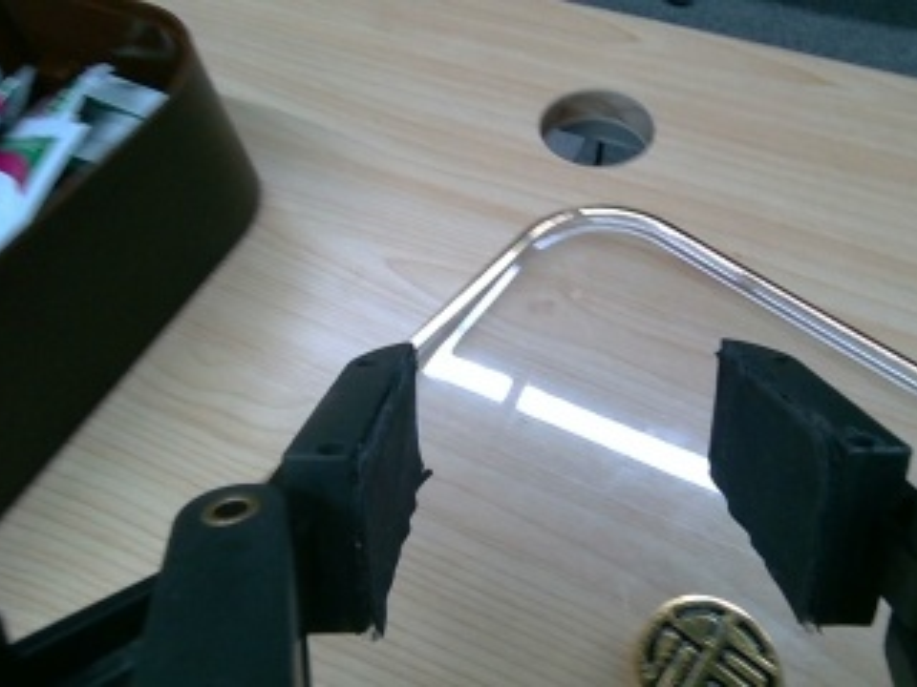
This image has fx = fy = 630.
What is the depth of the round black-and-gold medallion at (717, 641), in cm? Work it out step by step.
Physical size ≈ 3.4 cm
Endpoints: (640, 641), (769, 641)
Size in pixels = 769 - 640 = 129 px
Depth = focal length * physical size / size in pixels = 630 * 3.4 / 129 = 16.6 cm
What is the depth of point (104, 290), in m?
0.193
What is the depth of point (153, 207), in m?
0.199
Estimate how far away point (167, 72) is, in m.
0.233
